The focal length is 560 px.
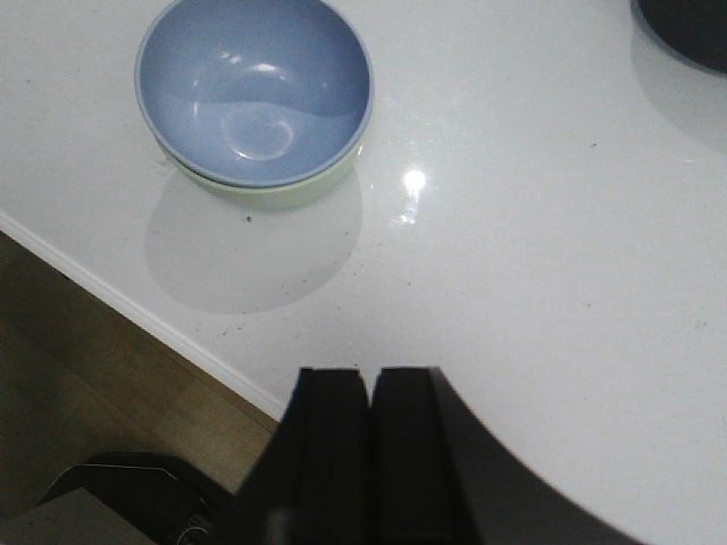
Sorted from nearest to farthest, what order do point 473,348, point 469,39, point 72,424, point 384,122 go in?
1. point 473,348
2. point 384,122
3. point 469,39
4. point 72,424

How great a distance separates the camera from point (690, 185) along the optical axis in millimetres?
382

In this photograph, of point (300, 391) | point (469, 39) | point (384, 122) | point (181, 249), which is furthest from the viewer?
point (469, 39)

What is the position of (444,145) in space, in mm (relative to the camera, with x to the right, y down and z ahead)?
(60, -80, 395)

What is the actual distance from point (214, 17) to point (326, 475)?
32.9 centimetres

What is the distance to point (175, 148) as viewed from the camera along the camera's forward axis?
325mm

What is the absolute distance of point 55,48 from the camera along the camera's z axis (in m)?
0.430

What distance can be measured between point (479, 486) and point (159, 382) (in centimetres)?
113.7

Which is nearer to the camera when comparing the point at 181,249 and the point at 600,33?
the point at 181,249

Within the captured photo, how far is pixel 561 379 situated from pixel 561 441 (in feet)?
0.112

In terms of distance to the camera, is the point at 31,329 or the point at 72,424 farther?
the point at 31,329

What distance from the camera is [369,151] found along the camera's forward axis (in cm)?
39.3

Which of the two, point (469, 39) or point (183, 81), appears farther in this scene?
point (469, 39)

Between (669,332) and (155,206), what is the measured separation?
332 mm

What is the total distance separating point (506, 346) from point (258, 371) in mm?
147

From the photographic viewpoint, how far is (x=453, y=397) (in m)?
0.100

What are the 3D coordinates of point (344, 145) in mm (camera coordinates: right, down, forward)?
(-9, -70, 343)

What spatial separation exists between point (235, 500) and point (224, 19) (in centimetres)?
33.2

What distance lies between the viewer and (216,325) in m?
0.338

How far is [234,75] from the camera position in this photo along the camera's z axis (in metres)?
0.372

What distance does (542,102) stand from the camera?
41.2 centimetres

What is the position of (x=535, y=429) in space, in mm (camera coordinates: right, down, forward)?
(98, 95, 314)

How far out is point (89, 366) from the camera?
1.129 m
